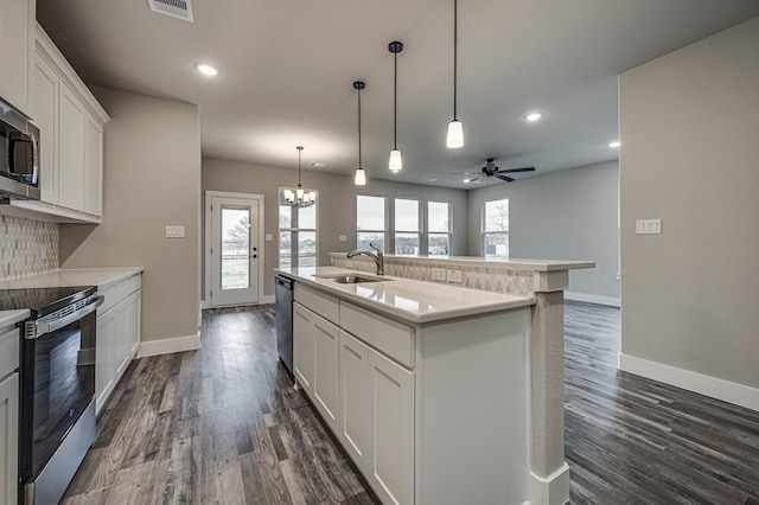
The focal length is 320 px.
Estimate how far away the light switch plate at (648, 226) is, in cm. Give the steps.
Opposite edges: (635, 226), (661, 226)
Real size: about 22.9 cm
Size in pixels = 661 - 635 = 26 px
Distance = focal length * real size / size in pixels = 320 * 22.9 / 26 = 281.8 cm
